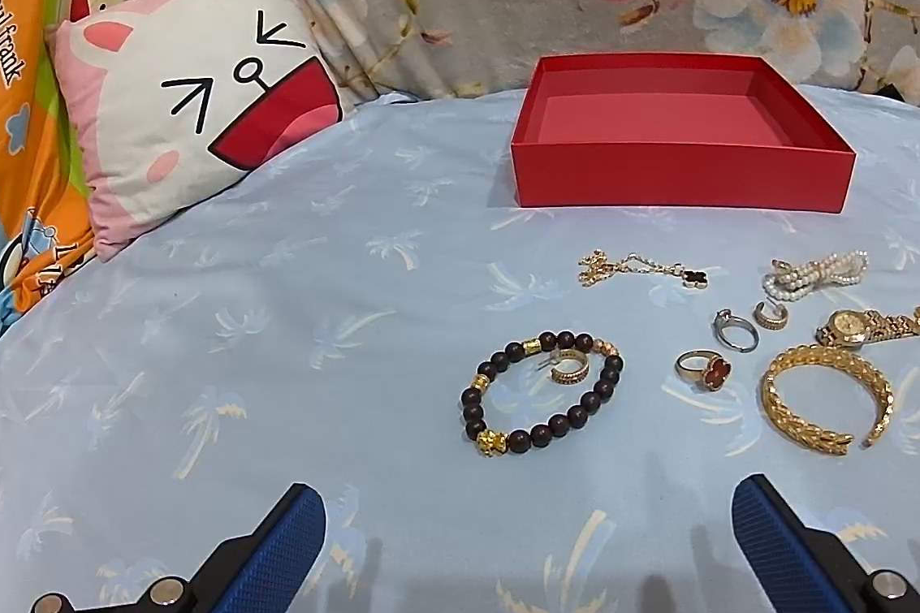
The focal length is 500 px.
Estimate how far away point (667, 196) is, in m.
0.321
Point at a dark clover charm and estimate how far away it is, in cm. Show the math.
Position in the image: (647, 272)
Edge pixels: (581, 268), (705, 270)
Apparent size = sqrt((705 - 581)**2 + (270 - 268)**2) = 124 px
Actual size ~ 6.9 cm
Depth = focal length * actual size / apparent size = 500 * 6.9 / 124 = 27.8 cm
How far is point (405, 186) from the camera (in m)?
0.396
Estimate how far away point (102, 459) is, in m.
0.185
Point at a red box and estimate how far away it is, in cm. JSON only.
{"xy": [683, 179], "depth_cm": 31.0}
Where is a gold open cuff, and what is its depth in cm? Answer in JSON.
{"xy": [827, 395], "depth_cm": 18.2}
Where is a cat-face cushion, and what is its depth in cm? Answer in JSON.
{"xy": [199, 102], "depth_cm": 41.6}
